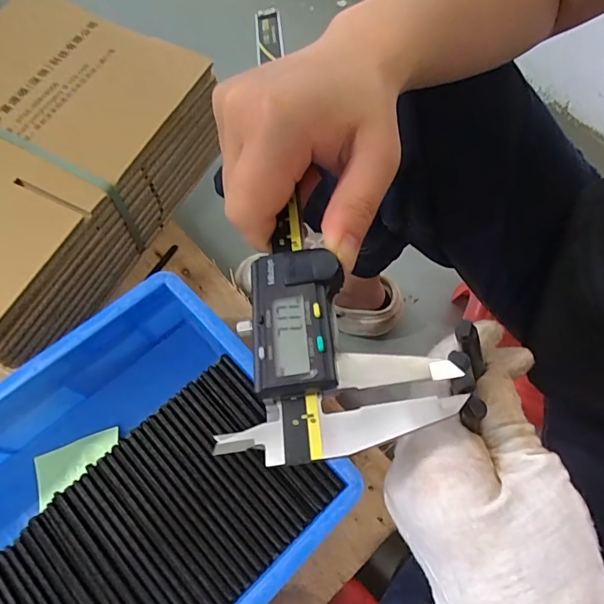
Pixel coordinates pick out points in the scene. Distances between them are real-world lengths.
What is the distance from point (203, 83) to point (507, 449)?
57.2 centimetres

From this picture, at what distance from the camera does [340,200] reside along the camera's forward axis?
0.179m

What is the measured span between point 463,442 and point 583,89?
0.820 m

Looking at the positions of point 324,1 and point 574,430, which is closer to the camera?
point 574,430

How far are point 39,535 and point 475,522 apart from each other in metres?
0.431

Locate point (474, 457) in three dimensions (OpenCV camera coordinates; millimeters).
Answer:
(59, 53, 144)

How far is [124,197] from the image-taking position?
52.6 cm

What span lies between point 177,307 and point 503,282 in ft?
1.149

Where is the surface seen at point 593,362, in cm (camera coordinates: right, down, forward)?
(24.2, 5.1, 35.0)

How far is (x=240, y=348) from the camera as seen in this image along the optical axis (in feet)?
1.463

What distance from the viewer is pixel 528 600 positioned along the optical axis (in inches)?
5.16

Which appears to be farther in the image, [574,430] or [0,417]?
[0,417]

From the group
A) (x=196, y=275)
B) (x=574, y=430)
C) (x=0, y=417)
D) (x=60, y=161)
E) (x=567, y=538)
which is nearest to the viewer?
(x=567, y=538)

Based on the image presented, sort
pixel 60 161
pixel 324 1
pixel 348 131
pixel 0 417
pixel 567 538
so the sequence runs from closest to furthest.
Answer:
pixel 567 538 → pixel 348 131 → pixel 0 417 → pixel 60 161 → pixel 324 1

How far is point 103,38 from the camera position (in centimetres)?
58.5

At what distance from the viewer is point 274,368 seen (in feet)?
0.491

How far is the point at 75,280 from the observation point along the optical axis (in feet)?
1.675

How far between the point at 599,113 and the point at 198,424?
81.0cm

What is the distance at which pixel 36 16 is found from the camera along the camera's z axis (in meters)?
0.584

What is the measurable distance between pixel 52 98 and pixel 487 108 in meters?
0.483

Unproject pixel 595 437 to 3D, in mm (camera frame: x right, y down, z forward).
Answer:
(239, 111, 339)

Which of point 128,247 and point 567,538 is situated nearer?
point 567,538

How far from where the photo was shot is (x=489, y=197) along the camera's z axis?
365mm
